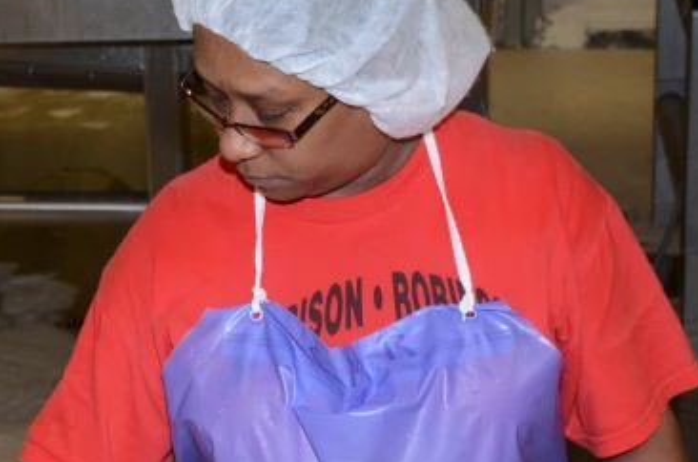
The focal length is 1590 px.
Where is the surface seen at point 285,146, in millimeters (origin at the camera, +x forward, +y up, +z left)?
(1199, 64, 48)

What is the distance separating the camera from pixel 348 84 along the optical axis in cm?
121

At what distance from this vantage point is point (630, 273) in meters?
1.30

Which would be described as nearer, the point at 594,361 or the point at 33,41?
the point at 594,361

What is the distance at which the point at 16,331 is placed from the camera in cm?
345

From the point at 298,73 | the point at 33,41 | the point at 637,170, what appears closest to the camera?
the point at 298,73

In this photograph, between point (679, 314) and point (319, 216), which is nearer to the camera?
point (319, 216)

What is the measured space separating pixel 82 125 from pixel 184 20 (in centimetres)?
383

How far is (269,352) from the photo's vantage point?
122 centimetres

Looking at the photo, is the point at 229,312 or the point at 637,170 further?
the point at 637,170

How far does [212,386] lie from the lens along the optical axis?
1.22 meters

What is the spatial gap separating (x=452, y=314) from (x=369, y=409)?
10 centimetres

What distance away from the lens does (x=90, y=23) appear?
2398 mm

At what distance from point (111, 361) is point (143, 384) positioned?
0.03 m

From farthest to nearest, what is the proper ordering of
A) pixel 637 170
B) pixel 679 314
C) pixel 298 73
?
1. pixel 637 170
2. pixel 679 314
3. pixel 298 73

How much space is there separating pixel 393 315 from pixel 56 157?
353 centimetres

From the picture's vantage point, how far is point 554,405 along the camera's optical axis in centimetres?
127

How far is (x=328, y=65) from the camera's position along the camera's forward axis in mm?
1201

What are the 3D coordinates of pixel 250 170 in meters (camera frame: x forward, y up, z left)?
(1.20, 0.05, 0.07)

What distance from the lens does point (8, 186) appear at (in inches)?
172

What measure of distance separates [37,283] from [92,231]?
43cm

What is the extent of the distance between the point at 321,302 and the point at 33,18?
1.28 meters

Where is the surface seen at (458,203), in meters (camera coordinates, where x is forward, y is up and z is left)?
(1.28, 0.02, -0.09)
